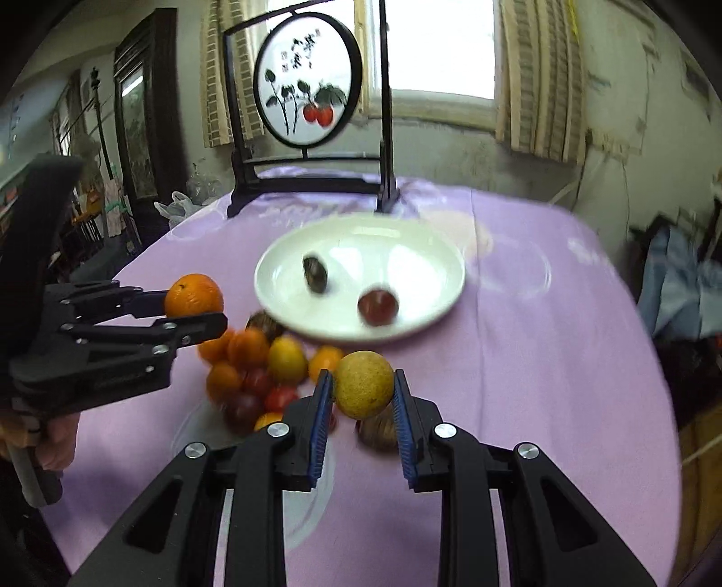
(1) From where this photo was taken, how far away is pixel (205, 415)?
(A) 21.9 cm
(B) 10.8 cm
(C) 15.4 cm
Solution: (A) 21.9 cm
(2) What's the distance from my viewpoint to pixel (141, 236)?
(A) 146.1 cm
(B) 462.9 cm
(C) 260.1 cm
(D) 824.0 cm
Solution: (A) 146.1 cm
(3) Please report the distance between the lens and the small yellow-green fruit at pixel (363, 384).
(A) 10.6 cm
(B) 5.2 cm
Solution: (A) 10.6 cm
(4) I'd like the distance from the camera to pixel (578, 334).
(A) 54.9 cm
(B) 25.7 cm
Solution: (B) 25.7 cm
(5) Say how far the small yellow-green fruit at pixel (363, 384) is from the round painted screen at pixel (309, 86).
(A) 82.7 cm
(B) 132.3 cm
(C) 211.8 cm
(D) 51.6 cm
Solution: (D) 51.6 cm
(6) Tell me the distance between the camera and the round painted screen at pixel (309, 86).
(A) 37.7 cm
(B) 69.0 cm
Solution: (A) 37.7 cm
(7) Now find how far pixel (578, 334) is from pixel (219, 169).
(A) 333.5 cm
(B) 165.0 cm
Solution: (B) 165.0 cm
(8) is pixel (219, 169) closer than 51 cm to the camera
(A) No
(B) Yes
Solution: (A) No
